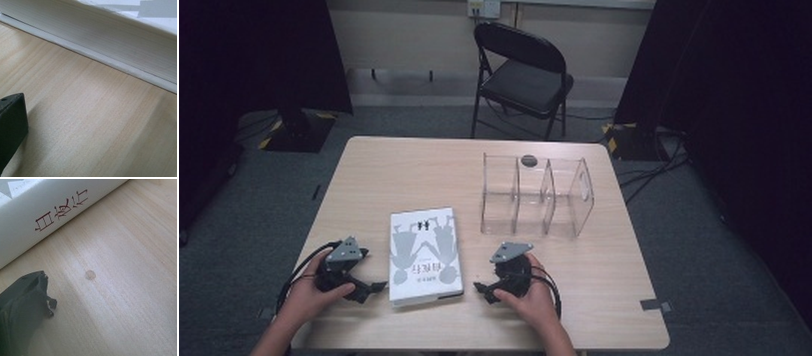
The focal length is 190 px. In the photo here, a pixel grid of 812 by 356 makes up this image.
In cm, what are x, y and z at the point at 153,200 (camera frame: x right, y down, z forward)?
(4.8, -5.0, 13.8)

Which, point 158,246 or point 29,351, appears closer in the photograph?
point 29,351

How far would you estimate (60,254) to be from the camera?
122 millimetres

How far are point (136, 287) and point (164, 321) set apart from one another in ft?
0.076

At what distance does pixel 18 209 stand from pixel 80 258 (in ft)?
0.142

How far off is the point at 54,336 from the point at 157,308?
0.056 metres

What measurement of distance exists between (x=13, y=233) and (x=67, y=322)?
57mm

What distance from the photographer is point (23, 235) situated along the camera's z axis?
4.49 inches

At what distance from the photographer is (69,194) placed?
11.7 cm

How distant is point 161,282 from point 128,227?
44mm

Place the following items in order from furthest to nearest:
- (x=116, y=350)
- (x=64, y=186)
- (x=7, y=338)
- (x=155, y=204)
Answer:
(x=155, y=204), (x=64, y=186), (x=116, y=350), (x=7, y=338)

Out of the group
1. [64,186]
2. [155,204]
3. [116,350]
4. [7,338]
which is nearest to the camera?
[7,338]

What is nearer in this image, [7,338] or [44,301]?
[7,338]

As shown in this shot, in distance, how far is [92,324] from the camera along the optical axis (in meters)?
0.099

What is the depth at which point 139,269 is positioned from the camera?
11.2 centimetres

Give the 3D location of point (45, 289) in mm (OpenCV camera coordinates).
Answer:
(-21, 11, 96)

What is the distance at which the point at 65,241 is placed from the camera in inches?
5.01

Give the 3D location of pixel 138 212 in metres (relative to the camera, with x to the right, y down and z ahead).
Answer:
(0.036, -0.039, 0.134)

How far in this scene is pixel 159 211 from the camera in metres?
0.132

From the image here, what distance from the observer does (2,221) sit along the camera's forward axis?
103 millimetres

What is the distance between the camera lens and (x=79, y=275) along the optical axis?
0.373 feet

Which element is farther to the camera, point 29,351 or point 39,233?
point 39,233

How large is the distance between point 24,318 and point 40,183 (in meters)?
0.072
